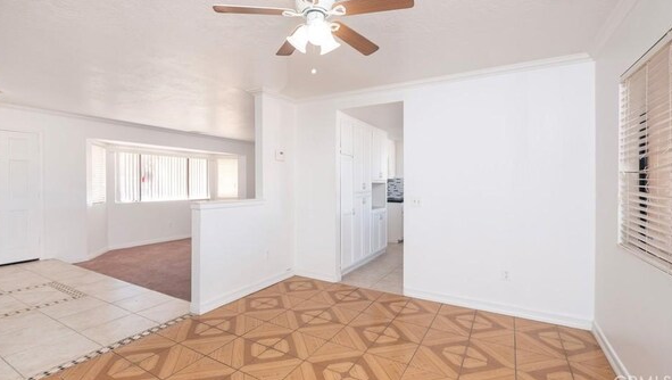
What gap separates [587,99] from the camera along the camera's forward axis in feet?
9.06

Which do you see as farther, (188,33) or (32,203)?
(32,203)

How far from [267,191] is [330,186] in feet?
2.67

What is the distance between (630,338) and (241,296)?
3300 mm

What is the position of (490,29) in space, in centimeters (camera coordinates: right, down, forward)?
(114, -119, 230)

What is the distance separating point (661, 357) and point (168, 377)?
2.83 meters

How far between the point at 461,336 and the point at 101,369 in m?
2.75

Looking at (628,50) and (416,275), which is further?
(416,275)

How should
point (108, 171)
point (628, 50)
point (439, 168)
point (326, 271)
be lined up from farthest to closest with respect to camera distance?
point (108, 171) → point (326, 271) → point (439, 168) → point (628, 50)

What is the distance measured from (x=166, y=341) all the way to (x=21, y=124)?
4.46 m

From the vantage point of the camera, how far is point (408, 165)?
3536 mm

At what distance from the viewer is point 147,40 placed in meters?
2.48

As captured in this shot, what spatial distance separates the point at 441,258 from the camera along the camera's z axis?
3.40m

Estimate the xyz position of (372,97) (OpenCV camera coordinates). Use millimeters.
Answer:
(440, -1126, 3785)

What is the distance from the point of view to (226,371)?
217cm

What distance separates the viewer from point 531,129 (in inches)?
117

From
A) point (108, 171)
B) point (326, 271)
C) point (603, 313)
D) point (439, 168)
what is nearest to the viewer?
point (603, 313)

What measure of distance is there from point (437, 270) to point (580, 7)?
2.53 m

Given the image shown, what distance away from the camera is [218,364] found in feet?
7.37

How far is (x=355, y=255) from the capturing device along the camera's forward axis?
15.2 ft

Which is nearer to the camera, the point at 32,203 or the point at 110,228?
the point at 32,203

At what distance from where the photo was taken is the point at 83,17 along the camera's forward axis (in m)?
2.12

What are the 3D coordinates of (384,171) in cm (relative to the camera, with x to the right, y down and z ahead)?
(91, -35, 586)
